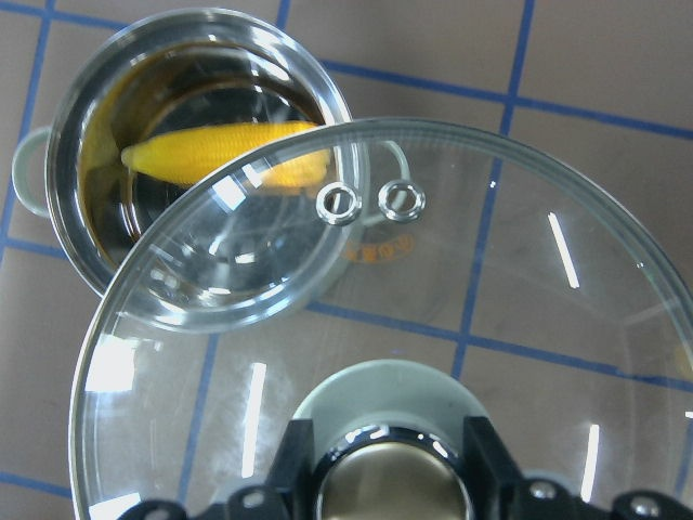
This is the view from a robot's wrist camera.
**How much distance lies between the surface at (573, 173) and the surface at (61, 418), point to point? Reply in plain English.**
The distance of the surface at (573, 173) from the surface at (61, 418) is about 535mm.

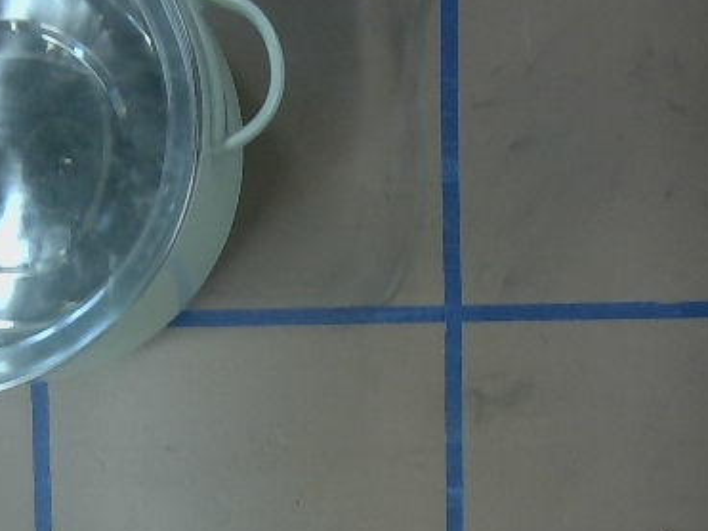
**How much distance lies between the surface at (373, 300) and the surface at (640, 237), point to point? Reply in plain English.**
The distance of the surface at (373, 300) from the surface at (640, 237) is about 157mm.

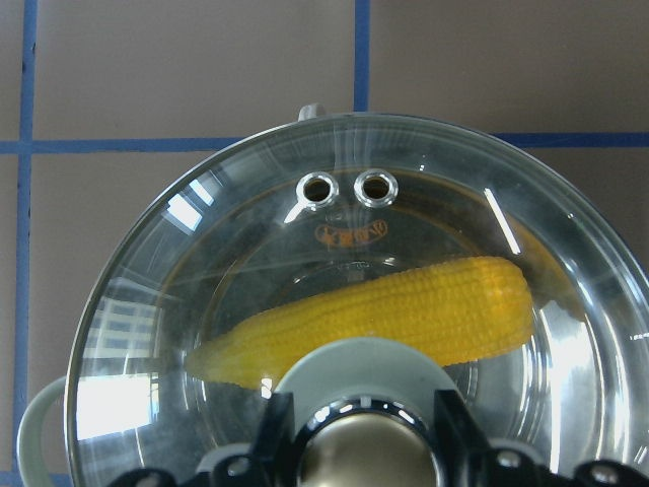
**How much distance lies between the surface at (237, 472) and the surface at (321, 274), point to point? Reply in plain English.**
The distance of the surface at (237, 472) from the surface at (321, 274) is about 173mm.

